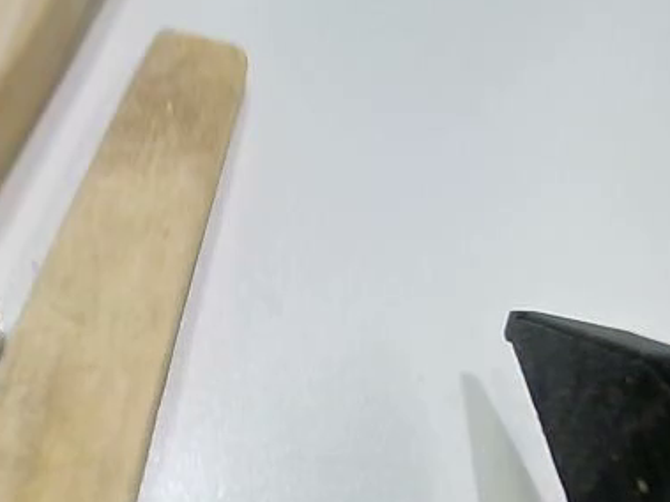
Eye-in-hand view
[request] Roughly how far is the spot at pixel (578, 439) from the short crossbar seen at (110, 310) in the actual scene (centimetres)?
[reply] ~7.7 cm
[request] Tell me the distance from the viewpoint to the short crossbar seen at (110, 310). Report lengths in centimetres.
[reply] ~9.1 cm
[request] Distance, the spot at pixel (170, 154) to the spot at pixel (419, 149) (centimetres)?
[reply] ~6.6 cm
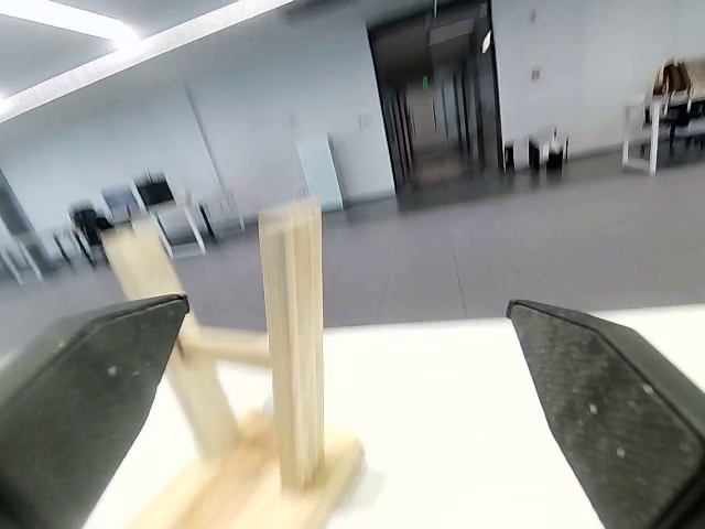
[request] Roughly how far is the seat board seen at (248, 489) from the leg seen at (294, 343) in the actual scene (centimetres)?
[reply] ~16.8 cm
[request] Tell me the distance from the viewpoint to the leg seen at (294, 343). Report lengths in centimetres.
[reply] ~21.3 cm
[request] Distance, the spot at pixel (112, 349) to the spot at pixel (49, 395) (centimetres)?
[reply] ~1.4 cm
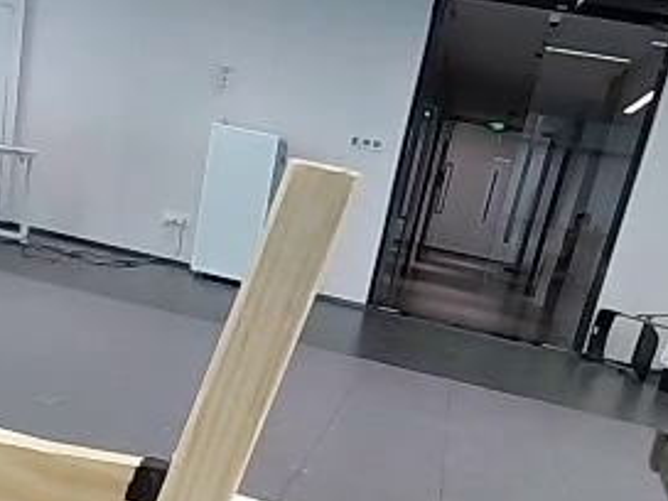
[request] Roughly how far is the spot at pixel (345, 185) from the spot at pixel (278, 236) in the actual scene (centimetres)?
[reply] ~2.1 cm
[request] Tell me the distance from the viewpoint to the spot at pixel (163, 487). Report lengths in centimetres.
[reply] ~19.3 cm
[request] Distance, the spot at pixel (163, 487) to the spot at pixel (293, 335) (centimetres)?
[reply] ~5.5 cm
